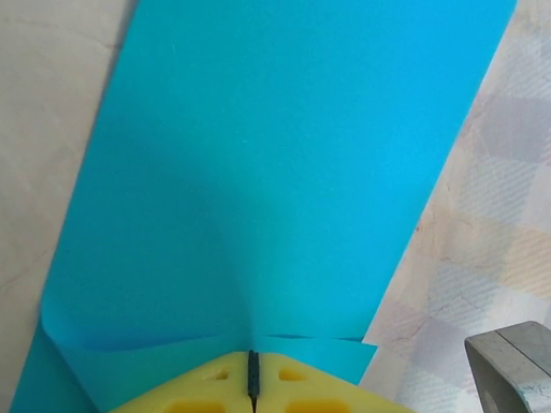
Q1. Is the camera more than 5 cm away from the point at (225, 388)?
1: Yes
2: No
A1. 1: Yes

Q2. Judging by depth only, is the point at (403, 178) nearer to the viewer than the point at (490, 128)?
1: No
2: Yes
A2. 2: Yes

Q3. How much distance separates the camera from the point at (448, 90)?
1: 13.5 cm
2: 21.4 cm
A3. 1: 13.5 cm

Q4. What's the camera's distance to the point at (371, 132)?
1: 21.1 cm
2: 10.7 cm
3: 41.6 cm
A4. 2: 10.7 cm

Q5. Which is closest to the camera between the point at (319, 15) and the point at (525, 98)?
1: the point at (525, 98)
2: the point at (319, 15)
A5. 2: the point at (319, 15)

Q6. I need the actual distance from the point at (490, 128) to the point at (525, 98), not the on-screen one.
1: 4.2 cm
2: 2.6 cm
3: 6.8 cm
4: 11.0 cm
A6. 1: 4.2 cm

